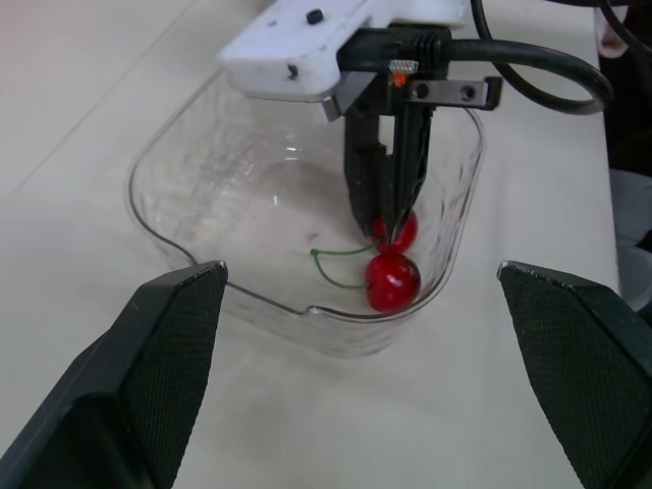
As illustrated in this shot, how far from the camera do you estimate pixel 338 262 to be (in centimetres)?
24.3

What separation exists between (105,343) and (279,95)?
3.71 inches

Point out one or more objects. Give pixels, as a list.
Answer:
- bowl [153,194]

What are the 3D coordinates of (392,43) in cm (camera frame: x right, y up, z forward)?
(2.0, 6.2, 12.3)

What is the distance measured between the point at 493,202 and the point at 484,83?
5.79 inches

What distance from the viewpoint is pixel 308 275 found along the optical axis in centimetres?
23.7

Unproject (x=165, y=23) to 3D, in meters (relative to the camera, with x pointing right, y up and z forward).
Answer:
(-0.147, 0.198, 0.358)

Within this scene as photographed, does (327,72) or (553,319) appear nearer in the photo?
(553,319)

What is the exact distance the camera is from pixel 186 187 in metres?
0.26

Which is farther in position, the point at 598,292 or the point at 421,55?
the point at 421,55

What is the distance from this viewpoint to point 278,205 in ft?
0.87

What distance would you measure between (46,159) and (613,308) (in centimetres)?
32.1

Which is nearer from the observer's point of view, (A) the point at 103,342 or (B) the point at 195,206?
(A) the point at 103,342

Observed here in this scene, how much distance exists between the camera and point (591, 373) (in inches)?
2.67

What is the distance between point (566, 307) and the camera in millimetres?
75

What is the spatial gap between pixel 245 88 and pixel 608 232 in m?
0.26

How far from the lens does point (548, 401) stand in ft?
0.27

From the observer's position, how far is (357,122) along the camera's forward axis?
189mm
